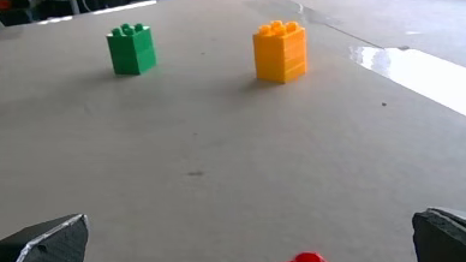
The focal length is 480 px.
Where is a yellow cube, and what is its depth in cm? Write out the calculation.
Pixel: (279, 42)
Endpoints: (279, 21), (279, 82)
Size in pixels = 82 − 21 = 61 px
Physical size ≈ 4.7 cm
Depth = focal length × physical size ÷ size in pixels = 480 × 4.7 ÷ 61 = 37.0 cm
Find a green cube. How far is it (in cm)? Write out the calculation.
Pixel: (131, 48)
Endpoints: (126, 24), (136, 73)
Size in pixels = √((136 − 126)² + (73 − 24)²) = 50 px
Physical size ≈ 4.4 cm
Depth = focal length × physical size ÷ size in pixels = 480 × 4.4 ÷ 50 = 42.2 cm
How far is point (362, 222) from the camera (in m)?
0.21
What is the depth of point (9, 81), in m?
0.48
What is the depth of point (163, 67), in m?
0.45
